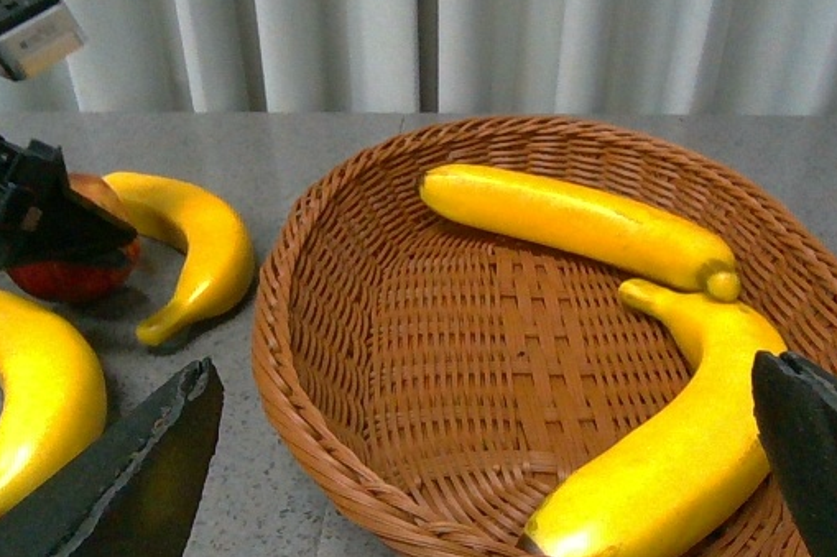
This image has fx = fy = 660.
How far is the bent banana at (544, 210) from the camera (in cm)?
36.3
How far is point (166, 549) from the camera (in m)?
0.08
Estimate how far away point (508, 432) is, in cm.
28.0
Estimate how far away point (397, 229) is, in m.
0.41
